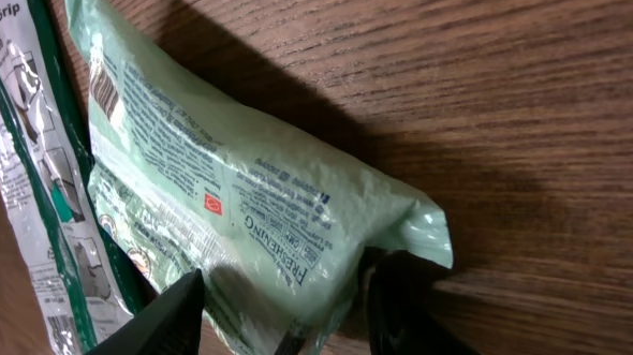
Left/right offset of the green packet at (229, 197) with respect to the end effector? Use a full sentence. Seen from the wrist camera, the green packet at (229, 197) is offset from the fingertips by 0.013 m left.
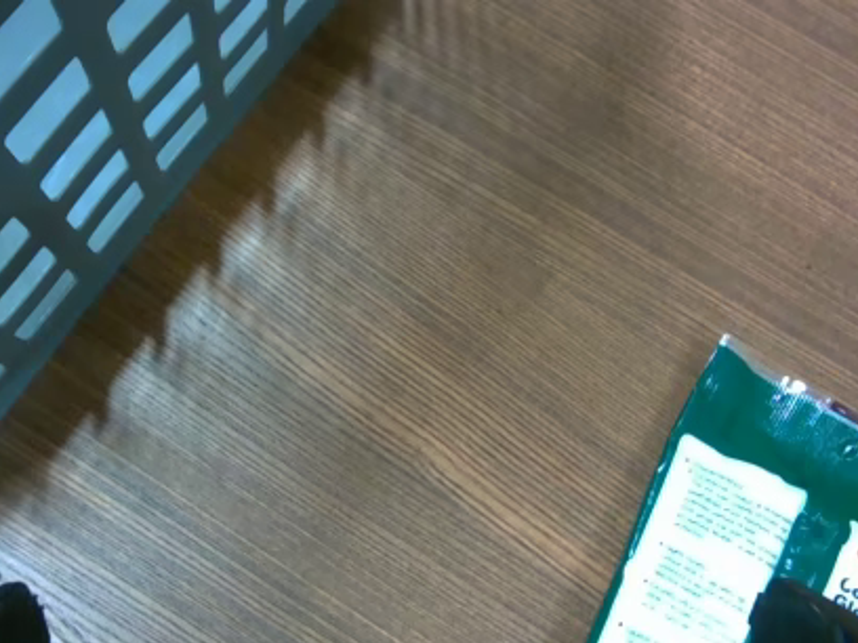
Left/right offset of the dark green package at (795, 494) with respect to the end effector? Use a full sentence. Seen from the wrist camera, the dark green package at (795, 494) is offset from the fingertips by 0.154 m right.
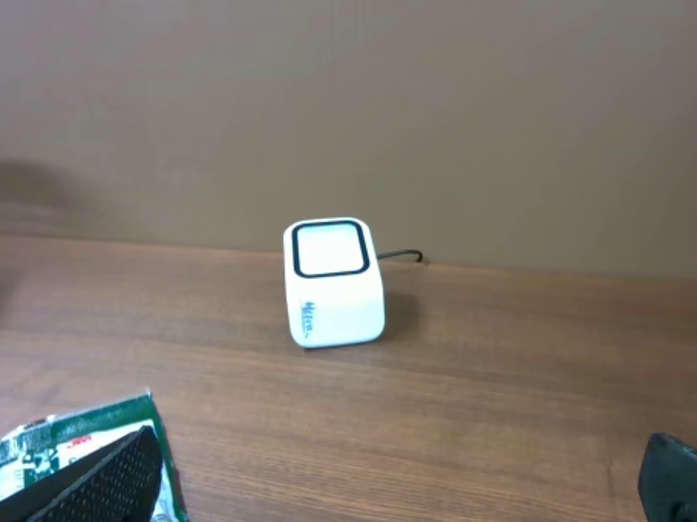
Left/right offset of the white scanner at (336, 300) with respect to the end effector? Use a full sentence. Seen from the wrist camera, the white scanner at (336, 300) is offset from the fingertips by 0.062 m left.
